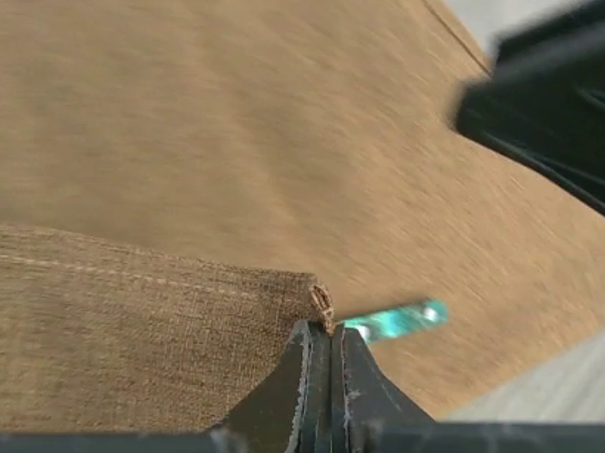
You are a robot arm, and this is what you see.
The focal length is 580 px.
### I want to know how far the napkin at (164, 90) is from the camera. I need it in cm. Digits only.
23.7

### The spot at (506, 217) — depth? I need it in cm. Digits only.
33.5

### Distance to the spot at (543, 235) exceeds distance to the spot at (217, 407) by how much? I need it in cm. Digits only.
18.0

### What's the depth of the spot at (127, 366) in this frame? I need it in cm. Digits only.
17.5

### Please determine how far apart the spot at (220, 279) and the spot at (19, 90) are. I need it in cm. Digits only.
10.4

